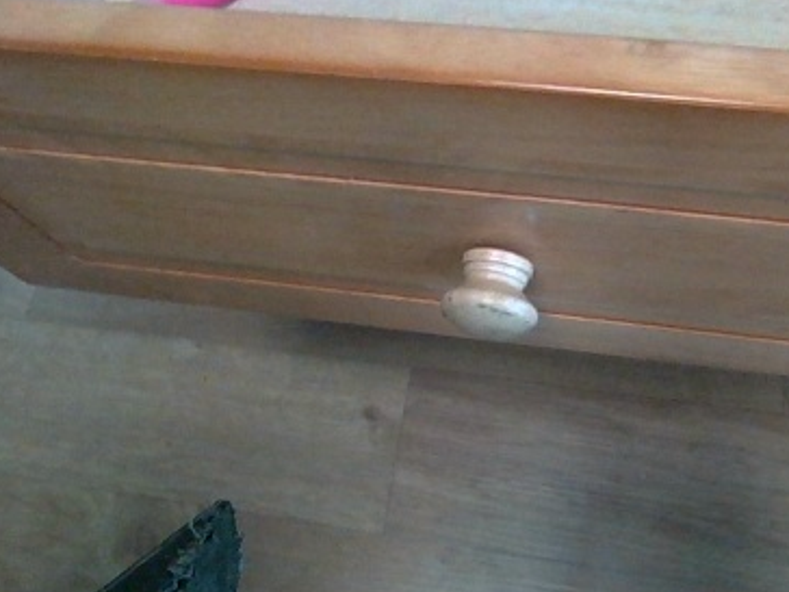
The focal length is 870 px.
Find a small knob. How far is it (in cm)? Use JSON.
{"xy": [490, 309], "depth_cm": 21.3}
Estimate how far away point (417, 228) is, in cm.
21.7
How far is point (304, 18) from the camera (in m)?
0.169
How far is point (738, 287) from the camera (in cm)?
22.0
